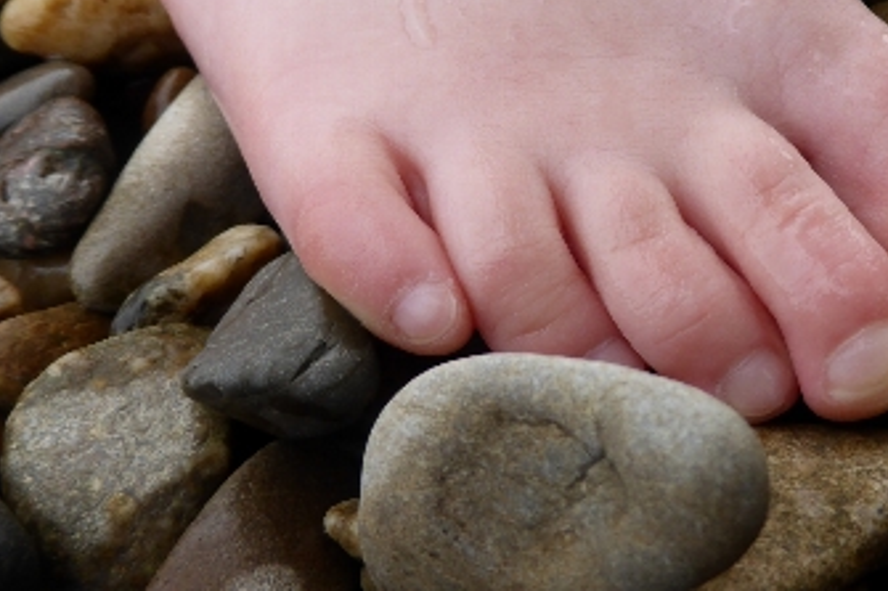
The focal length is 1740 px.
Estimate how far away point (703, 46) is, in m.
0.19
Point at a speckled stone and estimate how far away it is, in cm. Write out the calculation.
Pixel: (287, 359)
Endpoints: (208, 343), (377, 375)
Size in the image = √((377 − 208)² + (375 − 343)²) = 172 px
Real size ≈ 1.7 cm
Depth = focal length × real size / size in the image = 1740 × 1.7 / 172 = 17.2 cm
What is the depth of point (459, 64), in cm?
18.9
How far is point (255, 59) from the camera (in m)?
0.20
